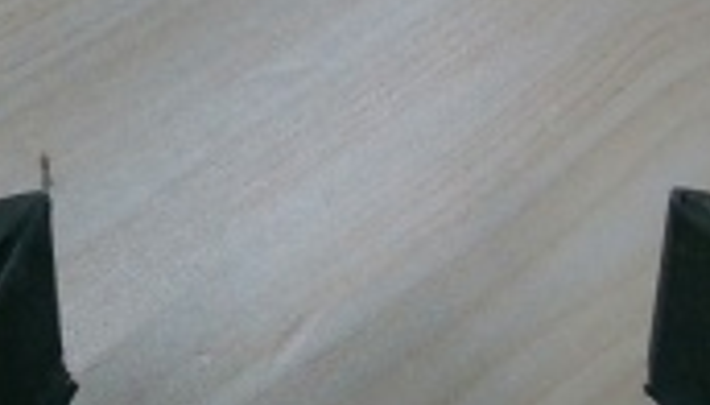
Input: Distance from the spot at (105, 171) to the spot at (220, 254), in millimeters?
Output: 22 mm
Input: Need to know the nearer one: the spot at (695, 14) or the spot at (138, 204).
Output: the spot at (138, 204)
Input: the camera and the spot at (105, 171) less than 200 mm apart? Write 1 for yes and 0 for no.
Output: 1
